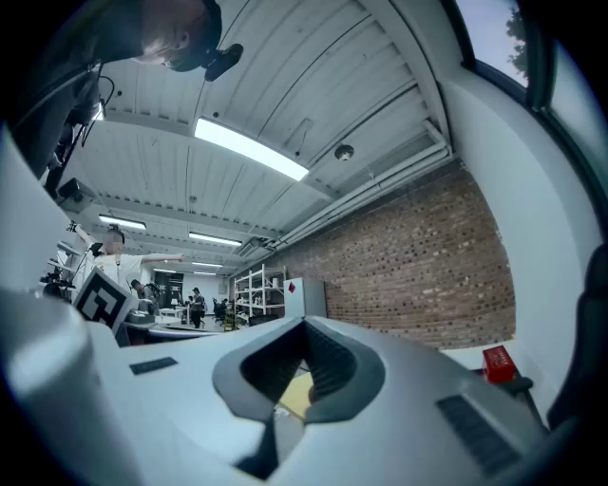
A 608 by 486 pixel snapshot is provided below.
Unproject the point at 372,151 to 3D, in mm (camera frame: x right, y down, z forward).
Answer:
(867, -1207, 1544)

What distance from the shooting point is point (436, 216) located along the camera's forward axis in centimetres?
132.7

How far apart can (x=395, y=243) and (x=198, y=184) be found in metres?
2.92

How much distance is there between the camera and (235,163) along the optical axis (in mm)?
1570

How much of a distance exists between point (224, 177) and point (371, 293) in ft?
8.59

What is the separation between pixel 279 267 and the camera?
3768mm

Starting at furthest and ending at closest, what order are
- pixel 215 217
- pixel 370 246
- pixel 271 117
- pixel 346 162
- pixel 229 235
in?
pixel 229 235 → pixel 215 217 → pixel 370 246 → pixel 346 162 → pixel 271 117

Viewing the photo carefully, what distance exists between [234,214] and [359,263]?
2.44 m

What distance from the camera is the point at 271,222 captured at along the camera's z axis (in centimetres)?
308.4

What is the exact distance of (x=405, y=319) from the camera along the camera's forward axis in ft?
4.68

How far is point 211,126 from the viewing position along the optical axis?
2.709 ft

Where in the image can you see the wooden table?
[296,398]

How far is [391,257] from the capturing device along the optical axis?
1703 mm

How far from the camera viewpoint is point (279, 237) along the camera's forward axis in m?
3.38

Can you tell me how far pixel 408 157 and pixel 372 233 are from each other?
124.5cm

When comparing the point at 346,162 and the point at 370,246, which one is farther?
the point at 370,246

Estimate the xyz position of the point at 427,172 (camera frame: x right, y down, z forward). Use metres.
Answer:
(1.572, -0.946, 1.399)

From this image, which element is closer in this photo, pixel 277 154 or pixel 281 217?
pixel 277 154
